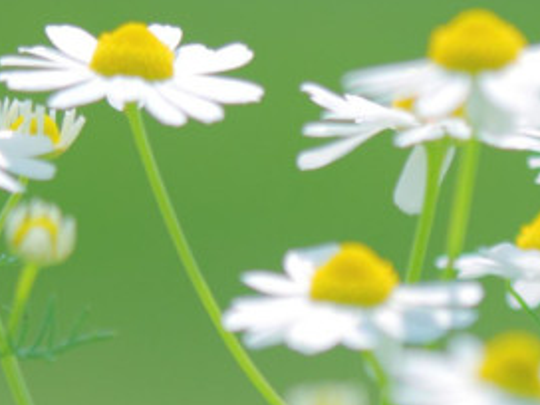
(1) From the daisy flower seen at (487, 74), how far is the white daisy seen at (134, 72)? A rough figure will do. Reply in plain English.
Solution: The white daisy seen at (134, 72) lies at a distance from the daisy flower seen at (487, 74) of about 2 in.
(2) Quick one: depth of the yellow pollen disc seen at (475, 42)? A rough figure will do. Reply in plain English.
Solution: The image puts the yellow pollen disc seen at (475, 42) at a depth of 8 in.
(3) What's the camera depth reading for the daisy flower seen at (487, 74)? A rough figure will do. Reply in plain English.
Solution: Relative to the camera, the daisy flower seen at (487, 74) sits at a depth of 8 in.
(4) Depth comparison between the spot at pixel (469, 396) and the white daisy seen at (134, 72): which is farther? Reply in plain English.
Solution: Of the pair the spot at pixel (469, 396) and the white daisy seen at (134, 72), the one farther out is the white daisy seen at (134, 72).
(5) Let me know whether the thin green stem seen at (191, 265) is farther from the camera than 20 in.
Solution: Nope.
